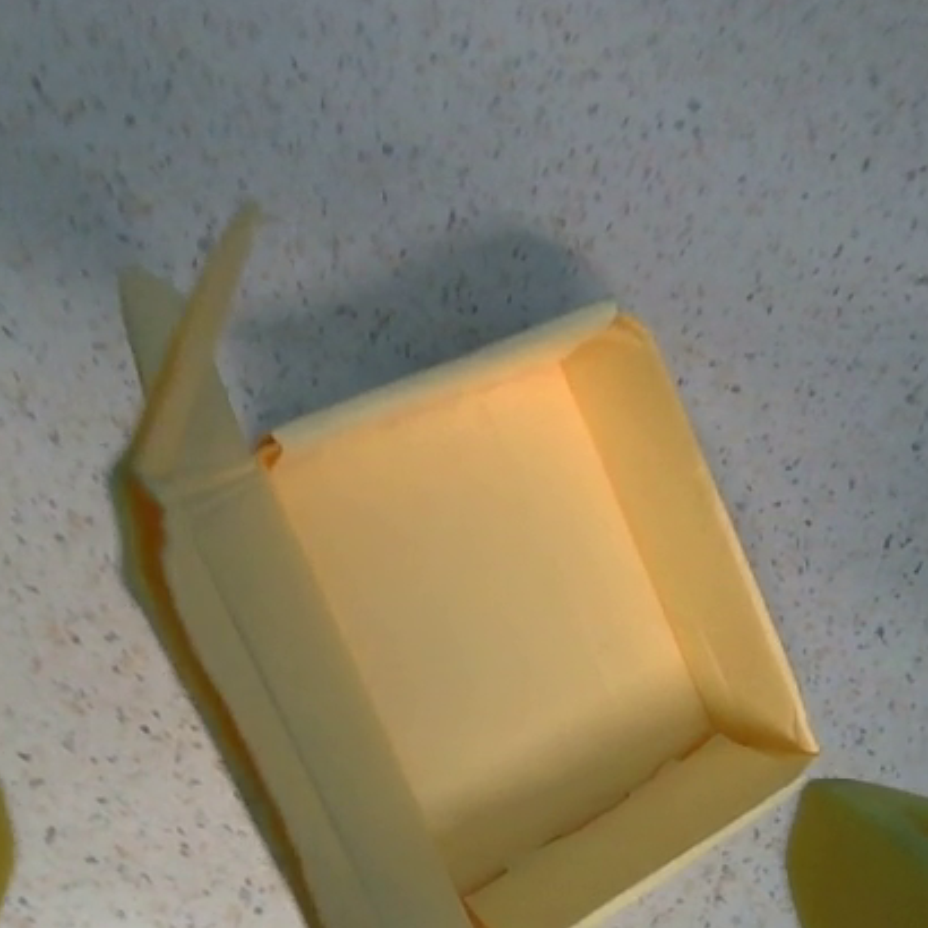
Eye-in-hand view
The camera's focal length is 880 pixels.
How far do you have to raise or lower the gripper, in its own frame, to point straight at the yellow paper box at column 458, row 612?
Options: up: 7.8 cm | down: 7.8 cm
down: 7.8 cm

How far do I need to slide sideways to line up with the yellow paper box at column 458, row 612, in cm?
right: 1.8 cm

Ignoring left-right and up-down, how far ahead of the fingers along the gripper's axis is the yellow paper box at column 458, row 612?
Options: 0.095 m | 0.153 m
0.153 m

